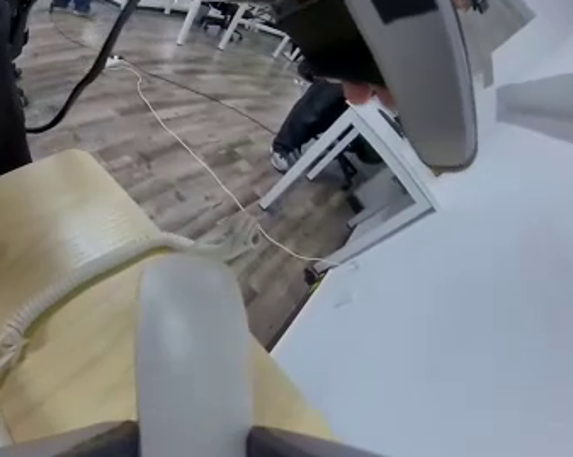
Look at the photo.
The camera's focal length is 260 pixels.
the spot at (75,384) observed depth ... 12cm
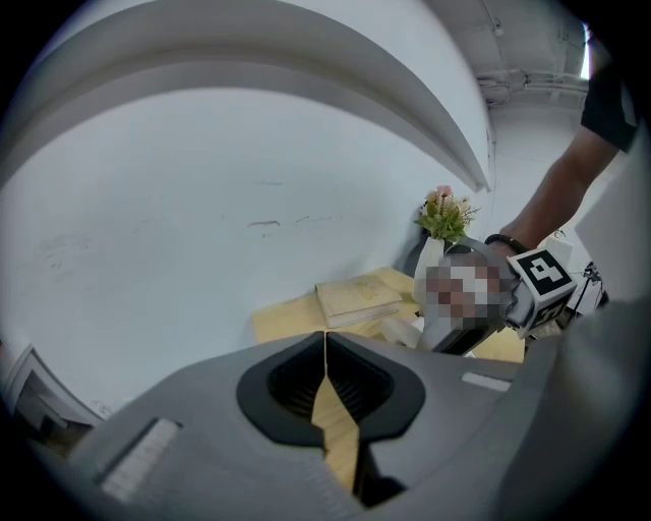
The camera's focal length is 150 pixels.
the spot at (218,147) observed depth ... 25cm
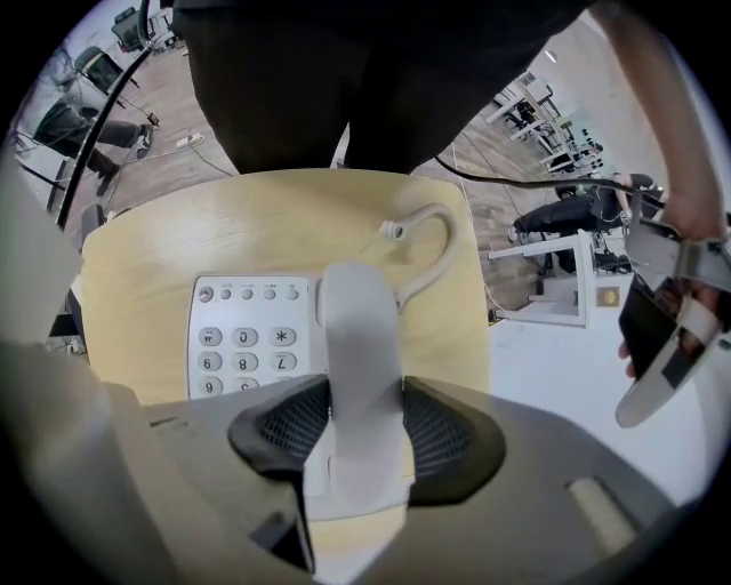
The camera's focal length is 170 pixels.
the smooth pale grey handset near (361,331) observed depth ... 11cm
